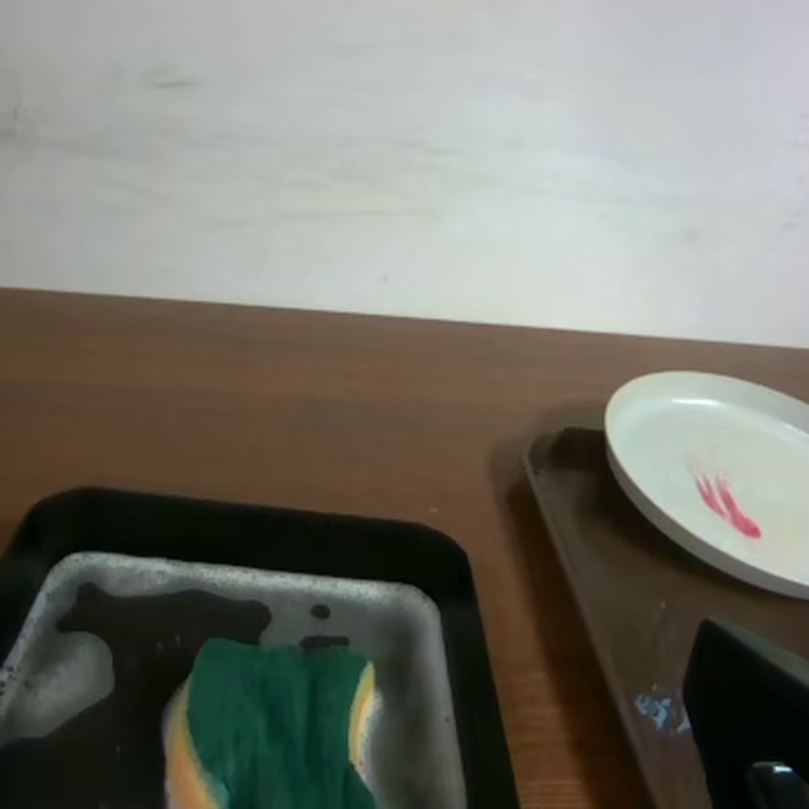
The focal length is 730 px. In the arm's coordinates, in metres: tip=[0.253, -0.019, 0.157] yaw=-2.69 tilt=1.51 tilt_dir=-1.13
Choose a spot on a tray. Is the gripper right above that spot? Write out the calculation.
Tray: pixel (648, 592)
Where the gripper would land: below the image
Error right in the image ≈ 0.184 m
Error up in the image ≈ 0.208 m
Image right, in the arm's axes = (cos(yaw), sin(yaw)) = (cos(-2.69), sin(-2.69)) = (-0.900, -0.436)
Image up, in the arm's axes = (-sin(yaw), cos(yaw)) = (0.436, -0.900)
Move = error right * image right + error up * image up = 0.184 * (-0.900, -0.436) + 0.208 * (0.436, -0.900) = (-0.075, -0.267) m
Target = tip + move = (0.253, -0.019) + (-0.075, -0.267) = (0.178, -0.286) m
Length of the move = sqrt((-0.075)^2 + (-0.267)^2) = 0.277 m
Lined up (within 0.02 m)? 0.277 >= 0.02, so no
